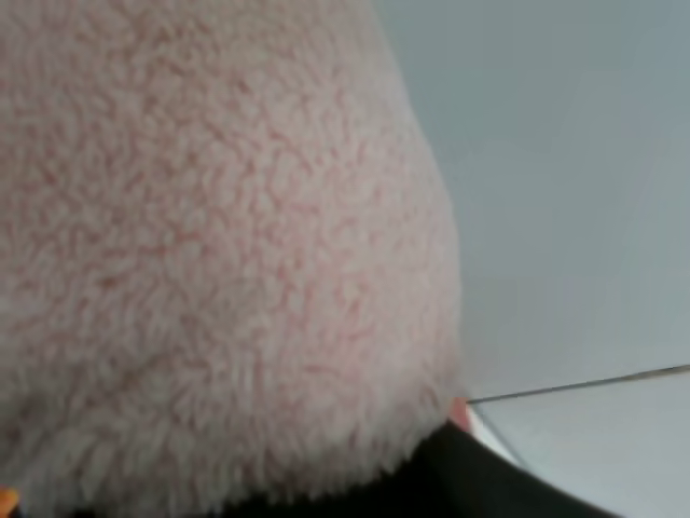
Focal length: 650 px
(1) What's the distance to the spot at column 470, row 344 from the camera position? Reply in plain English.
Solution: I'd estimate 0.428m.
(2) How far is the spot at column 560, row 460 from me, looking through this camera? Reply in plain English.
Solution: It's 0.457m away.
(3) Checking: how far is the spot at column 516, row 432 from my camera right now? Reply in plain English.
Solution: 0.460m, roughly.
(4) How far back from the lens is the spot at column 549, row 459? Reply in plain English.
Solution: Roughly 0.461m from the viewpoint.
(5) how far away is the spot at column 549, row 459 from the spot at column 516, row 432
Reply in plain English.
Solution: Straight line: 0.030m.
(6) Determine the distance from the spot at column 470, row 344 to the spot at column 560, row 460. Reply in plain English.
Solution: About 0.111m, straight-line.
